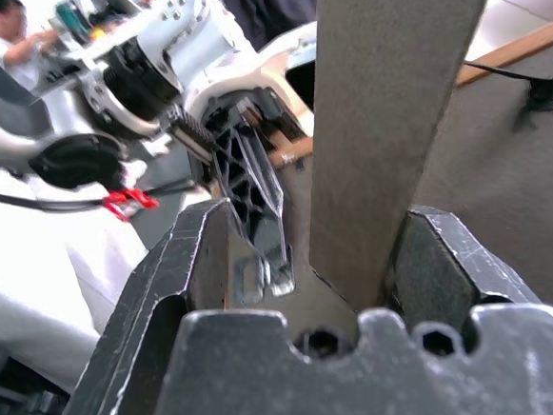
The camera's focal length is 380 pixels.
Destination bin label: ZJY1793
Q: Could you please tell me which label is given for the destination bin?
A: The destination bin label is ZJY1793.
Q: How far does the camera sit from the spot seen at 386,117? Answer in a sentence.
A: It's 8.4 centimetres away.
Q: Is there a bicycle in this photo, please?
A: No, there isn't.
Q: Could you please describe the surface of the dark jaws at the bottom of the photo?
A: They are dark with a slightly speckled finish and pale, worn scuffs along the edges.
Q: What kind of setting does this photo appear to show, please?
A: An indoor robot workspace
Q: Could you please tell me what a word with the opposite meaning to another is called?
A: An antonym
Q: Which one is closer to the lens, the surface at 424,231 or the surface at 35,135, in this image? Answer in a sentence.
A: The surface at 424,231 is in front.
